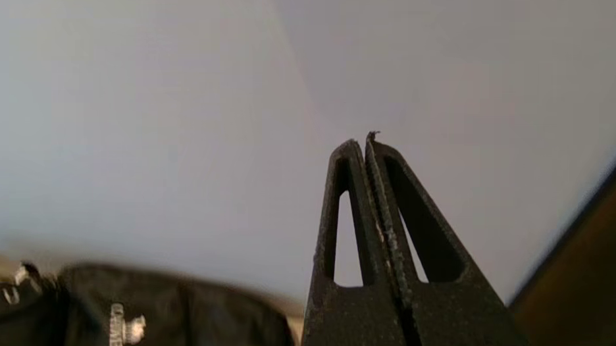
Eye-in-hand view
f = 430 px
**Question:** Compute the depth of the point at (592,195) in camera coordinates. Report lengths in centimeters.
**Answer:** 50.3cm.

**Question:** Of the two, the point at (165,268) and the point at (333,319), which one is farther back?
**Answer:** The point at (165,268).

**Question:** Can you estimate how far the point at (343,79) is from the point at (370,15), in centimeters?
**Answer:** 7.3cm.

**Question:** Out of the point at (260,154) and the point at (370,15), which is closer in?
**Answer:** The point at (370,15).

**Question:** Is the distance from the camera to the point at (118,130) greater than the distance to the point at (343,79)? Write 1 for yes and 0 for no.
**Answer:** 1

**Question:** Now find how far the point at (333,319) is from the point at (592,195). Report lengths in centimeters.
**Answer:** 54.0cm.

